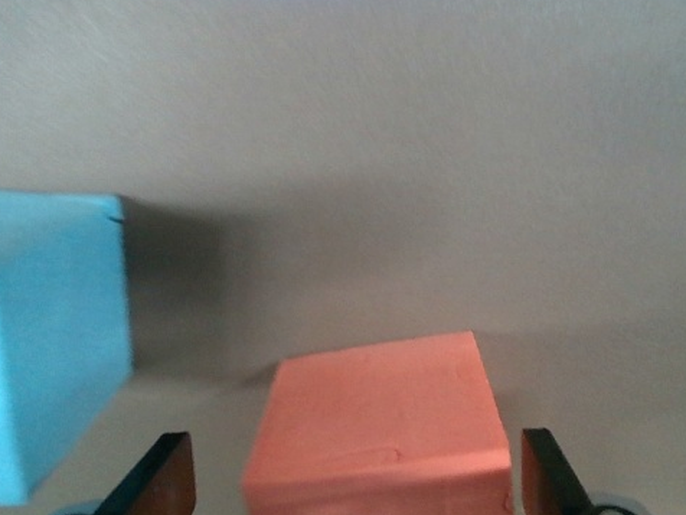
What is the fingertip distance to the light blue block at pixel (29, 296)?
3.7 in
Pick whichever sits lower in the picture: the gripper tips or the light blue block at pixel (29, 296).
the gripper tips
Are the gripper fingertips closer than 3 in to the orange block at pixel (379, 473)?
yes
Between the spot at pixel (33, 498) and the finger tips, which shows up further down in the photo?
the spot at pixel (33, 498)
